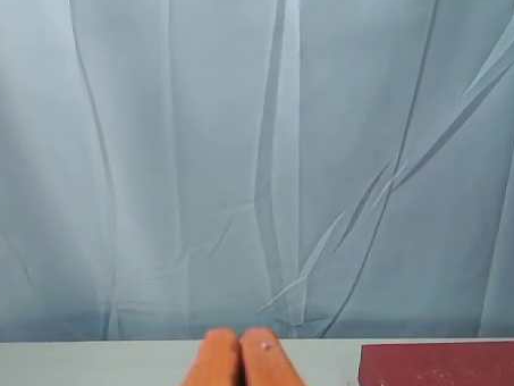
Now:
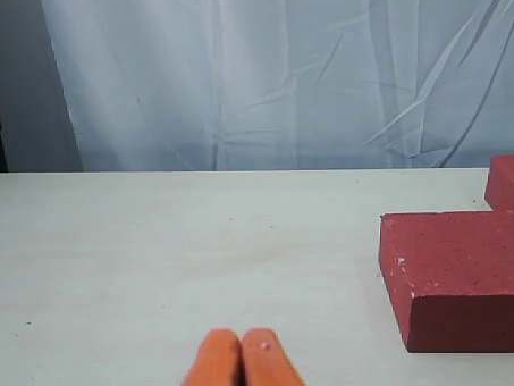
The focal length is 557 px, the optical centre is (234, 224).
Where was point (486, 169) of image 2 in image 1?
[361, 343]
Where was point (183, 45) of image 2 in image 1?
[77, 224]
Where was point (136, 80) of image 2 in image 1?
[27, 252]
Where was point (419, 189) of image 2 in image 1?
[302, 369]
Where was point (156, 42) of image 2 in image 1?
[49, 220]
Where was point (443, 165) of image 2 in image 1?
[324, 334]
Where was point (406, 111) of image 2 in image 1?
[290, 287]
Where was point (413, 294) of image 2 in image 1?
out of view
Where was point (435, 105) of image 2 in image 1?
[315, 282]
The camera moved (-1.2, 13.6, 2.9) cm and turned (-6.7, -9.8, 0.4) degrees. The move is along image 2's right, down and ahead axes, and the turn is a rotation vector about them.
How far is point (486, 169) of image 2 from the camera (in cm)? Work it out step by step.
Match in image 1: (361, 343)
Lens distortion: small
Without the rotation = (361, 343) rotated by (6.7, 9.8, -0.4) degrees = (464, 280)
Disparity in y = 280 - 169 = 111 px
Pixels from centre = 280 - 224 = 56 px
Depth = (focal length * move down - pixels from centre * move ahead) / disparity = (557 * 13.6 - 56 * 2.9) / 111 = (7575.2 - 162.4) / 111 = 7412.8 / 111 = 66.8 cm
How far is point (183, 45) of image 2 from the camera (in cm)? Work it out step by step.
Match in image 1: (77, 224)
Lens distortion: small
Without the rotation = (77, 224) rotated by (6.7, 9.8, -0.4) degrees = (175, 160)
Disparity in y = 160 - 45 = 115 px
Pixels from centre = 160 - 224 = -64 px
Depth = (focal length * move down - pixels from centre * move ahead) / disparity = (557 * 13.6 - (-64) * 2.9) / 115 = (7575.2 - (-185.6)) / 115 = 7760.8 / 115 = 67.5 cm
